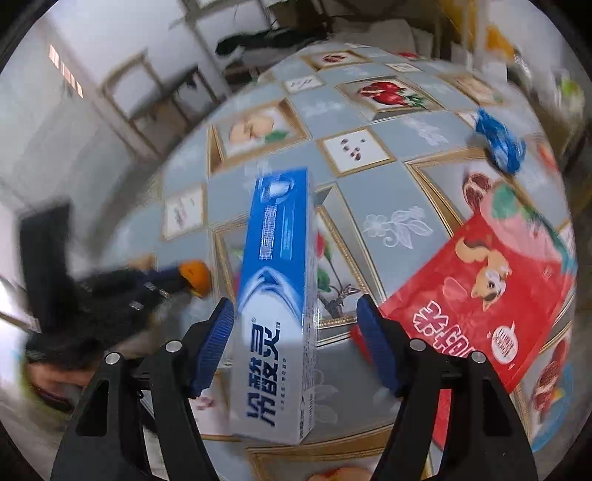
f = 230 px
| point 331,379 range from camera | 5.5 in |
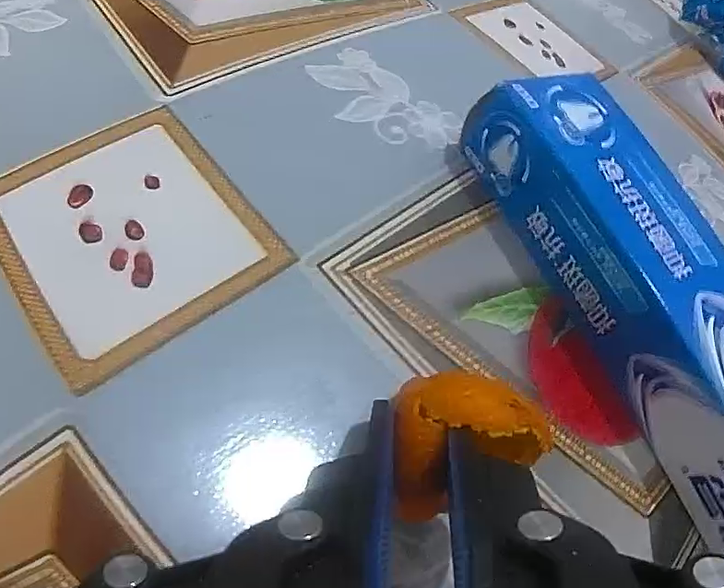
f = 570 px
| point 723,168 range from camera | 9.4 in |
